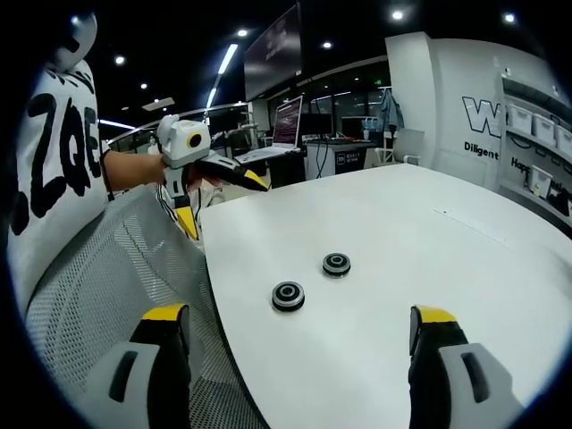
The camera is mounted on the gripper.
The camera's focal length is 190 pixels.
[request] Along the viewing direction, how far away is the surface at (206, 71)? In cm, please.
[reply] 264.2 centimetres
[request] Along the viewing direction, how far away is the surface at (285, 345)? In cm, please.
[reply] 18.3 centimetres
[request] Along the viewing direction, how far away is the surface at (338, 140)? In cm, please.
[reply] 232.8 centimetres
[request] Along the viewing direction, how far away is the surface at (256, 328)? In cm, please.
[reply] 20.5 centimetres
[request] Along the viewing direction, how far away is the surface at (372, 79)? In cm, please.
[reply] 271.5 centimetres
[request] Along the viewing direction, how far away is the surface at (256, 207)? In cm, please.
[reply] 54.6 centimetres
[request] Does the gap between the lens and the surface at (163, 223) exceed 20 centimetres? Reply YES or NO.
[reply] YES
